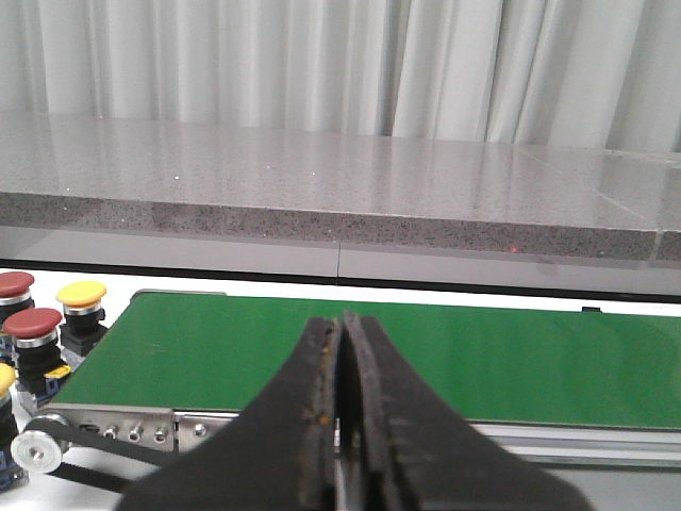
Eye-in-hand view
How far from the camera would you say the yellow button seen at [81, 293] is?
42.9 cm
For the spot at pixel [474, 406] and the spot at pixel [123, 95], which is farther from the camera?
the spot at pixel [123, 95]
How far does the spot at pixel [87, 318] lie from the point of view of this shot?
43.3 cm
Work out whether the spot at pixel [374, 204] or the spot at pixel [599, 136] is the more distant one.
the spot at pixel [599, 136]
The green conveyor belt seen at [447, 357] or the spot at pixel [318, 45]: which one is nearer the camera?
the green conveyor belt seen at [447, 357]
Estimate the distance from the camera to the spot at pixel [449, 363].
37.2 cm
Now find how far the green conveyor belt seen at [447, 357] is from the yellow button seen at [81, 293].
29.6 cm
